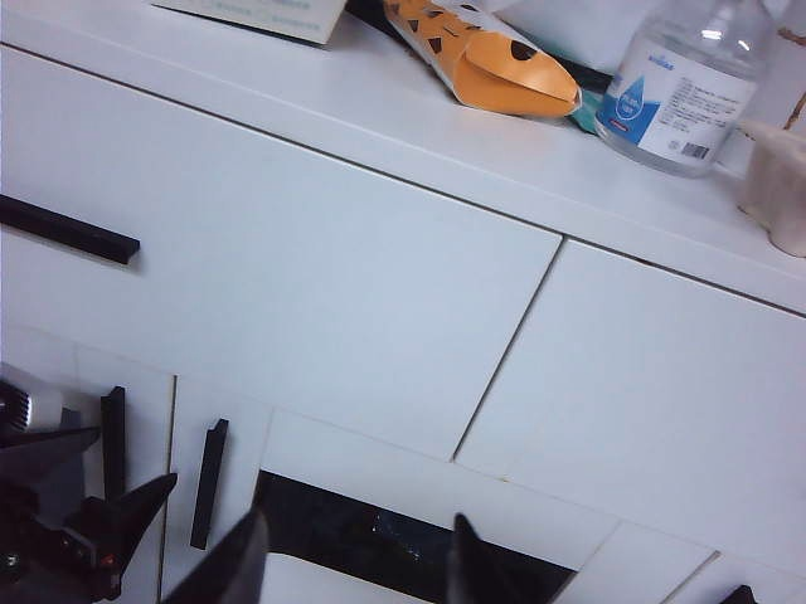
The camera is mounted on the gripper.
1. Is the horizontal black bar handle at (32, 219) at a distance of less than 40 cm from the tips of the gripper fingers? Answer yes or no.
yes
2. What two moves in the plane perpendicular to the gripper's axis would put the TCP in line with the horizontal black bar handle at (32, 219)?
21.0 cm to the left, 4.9 cm down
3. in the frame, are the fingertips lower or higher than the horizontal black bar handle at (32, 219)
lower
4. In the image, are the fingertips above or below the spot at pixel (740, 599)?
above
